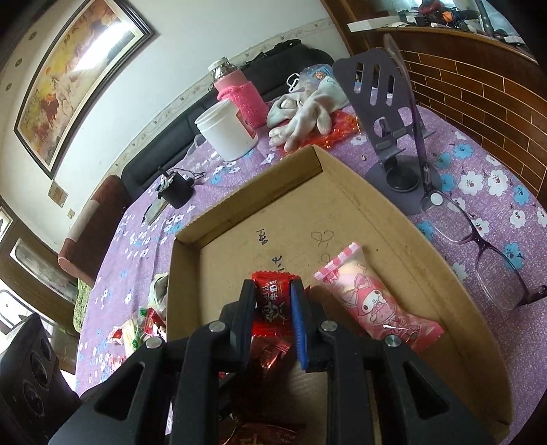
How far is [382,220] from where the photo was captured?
0.144 m

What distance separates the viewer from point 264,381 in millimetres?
126

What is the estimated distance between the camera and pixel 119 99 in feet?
3.704

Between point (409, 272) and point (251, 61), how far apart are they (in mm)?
1597

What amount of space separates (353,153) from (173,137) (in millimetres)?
1440

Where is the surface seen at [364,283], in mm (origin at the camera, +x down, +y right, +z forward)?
(34, 59, 122)

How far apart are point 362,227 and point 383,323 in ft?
0.296

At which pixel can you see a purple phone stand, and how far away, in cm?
(393, 113), 12.3 cm

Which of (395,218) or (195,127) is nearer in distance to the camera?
(395,218)

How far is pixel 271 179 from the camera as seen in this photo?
23.1cm

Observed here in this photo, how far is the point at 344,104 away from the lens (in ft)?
0.908

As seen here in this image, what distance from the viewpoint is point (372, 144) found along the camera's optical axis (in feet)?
0.443

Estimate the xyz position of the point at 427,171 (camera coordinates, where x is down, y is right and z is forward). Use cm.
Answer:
(-4.6, 12.2, 12.6)

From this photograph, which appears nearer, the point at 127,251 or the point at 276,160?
the point at 276,160

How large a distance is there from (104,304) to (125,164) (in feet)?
5.565

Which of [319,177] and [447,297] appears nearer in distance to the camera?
[447,297]

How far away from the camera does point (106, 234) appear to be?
1260 millimetres

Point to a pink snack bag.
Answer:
(373, 308)

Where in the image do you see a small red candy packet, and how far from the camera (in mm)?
(272, 300), 114 mm

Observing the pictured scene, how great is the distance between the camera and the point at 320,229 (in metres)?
0.190
